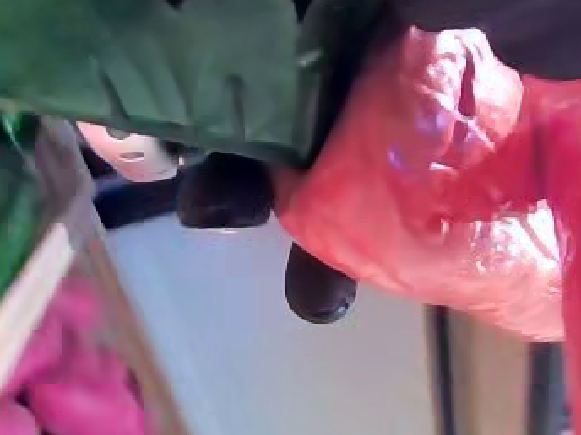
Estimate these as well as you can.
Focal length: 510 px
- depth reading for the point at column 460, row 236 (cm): 9.4
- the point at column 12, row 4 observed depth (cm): 9.4
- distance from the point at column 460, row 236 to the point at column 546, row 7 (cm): 4.5
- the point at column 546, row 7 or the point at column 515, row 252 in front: point at column 546, row 7
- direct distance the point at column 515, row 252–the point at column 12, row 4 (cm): 10.3
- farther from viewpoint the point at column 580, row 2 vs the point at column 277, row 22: point at column 277, row 22
